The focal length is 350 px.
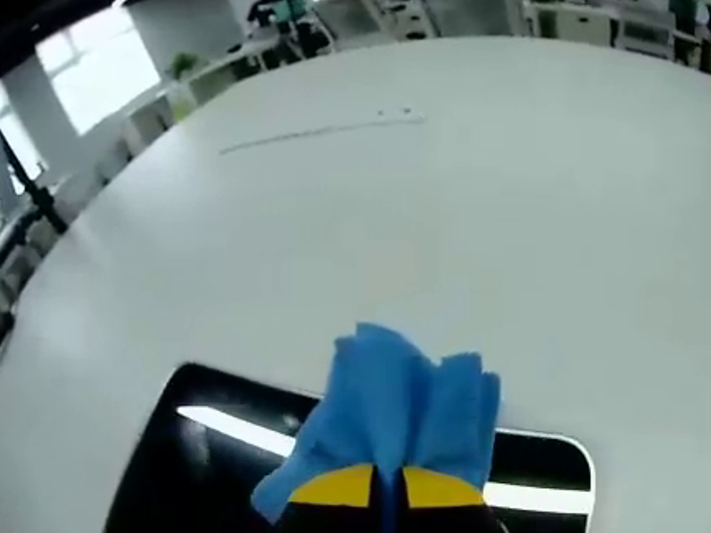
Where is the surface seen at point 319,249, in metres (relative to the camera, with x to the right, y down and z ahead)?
(-0.025, -0.011, 0.236)

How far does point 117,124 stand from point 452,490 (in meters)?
5.393

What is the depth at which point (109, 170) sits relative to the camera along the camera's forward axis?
3775 millimetres

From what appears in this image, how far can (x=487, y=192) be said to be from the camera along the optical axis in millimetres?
234

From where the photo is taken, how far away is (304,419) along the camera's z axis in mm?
146

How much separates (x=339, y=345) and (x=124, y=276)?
0.966 ft

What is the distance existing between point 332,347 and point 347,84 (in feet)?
1.682

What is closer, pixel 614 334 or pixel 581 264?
pixel 614 334

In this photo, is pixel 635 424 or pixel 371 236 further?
pixel 371 236

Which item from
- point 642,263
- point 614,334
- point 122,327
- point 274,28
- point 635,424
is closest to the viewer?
point 635,424

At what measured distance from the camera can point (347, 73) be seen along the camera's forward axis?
61.7 cm

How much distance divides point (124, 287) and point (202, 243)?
0.327 feet

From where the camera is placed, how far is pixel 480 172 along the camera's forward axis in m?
0.254

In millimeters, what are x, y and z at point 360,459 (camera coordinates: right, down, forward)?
(1, 65, 104)

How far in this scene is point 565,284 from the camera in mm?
164

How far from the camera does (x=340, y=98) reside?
1.602 feet

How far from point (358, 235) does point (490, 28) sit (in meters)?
1.504

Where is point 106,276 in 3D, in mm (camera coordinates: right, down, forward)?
(-288, 1, 327)

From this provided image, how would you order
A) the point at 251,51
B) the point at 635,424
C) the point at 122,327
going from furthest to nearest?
1. the point at 251,51
2. the point at 122,327
3. the point at 635,424

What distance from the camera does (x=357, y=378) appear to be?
12.3 centimetres

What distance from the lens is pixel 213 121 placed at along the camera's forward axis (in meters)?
0.663

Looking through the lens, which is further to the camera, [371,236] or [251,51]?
[251,51]

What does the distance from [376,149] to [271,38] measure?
4064mm
